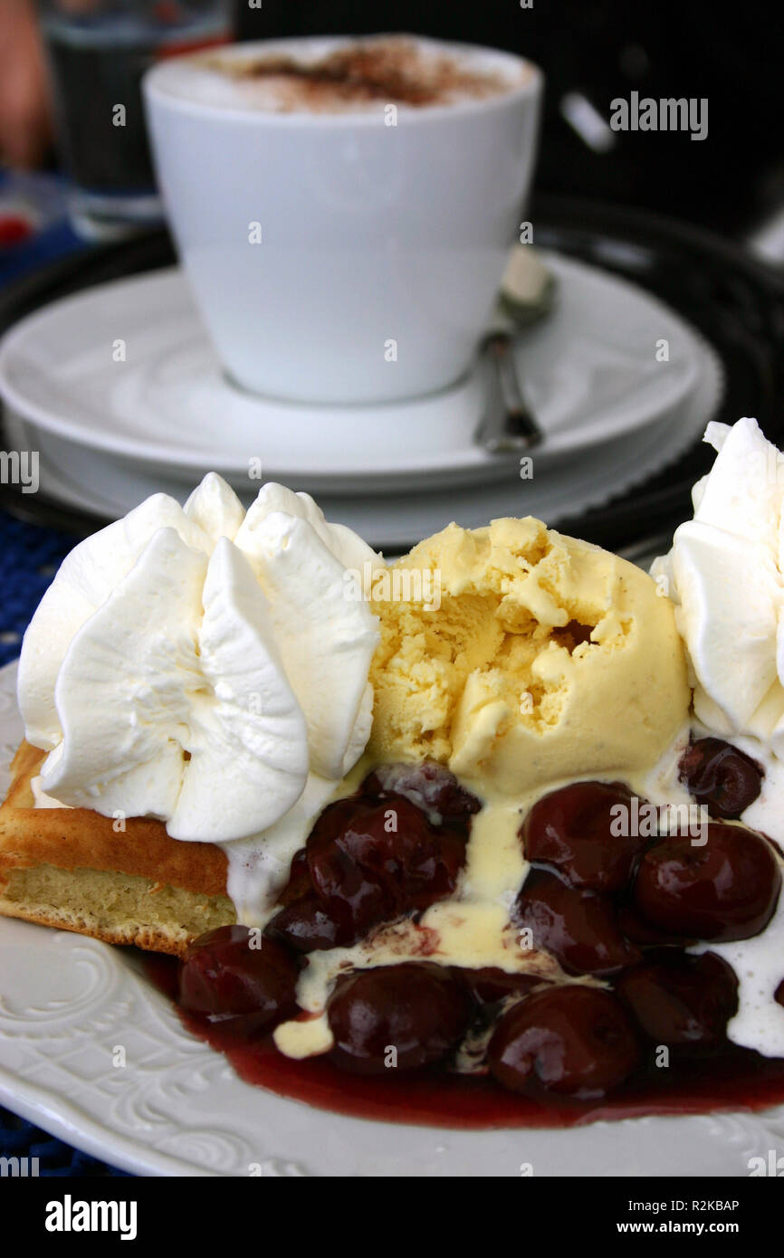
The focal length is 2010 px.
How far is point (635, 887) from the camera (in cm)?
35.3
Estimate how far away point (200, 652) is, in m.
0.352
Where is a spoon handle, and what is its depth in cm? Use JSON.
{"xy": [505, 403], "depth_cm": 48.6}
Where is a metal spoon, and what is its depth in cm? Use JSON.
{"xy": [500, 361], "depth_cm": 51.2}
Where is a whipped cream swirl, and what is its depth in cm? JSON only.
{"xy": [204, 670], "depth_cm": 35.2}
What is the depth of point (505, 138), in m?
0.478
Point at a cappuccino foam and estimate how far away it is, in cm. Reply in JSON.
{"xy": [342, 77], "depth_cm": 49.2}
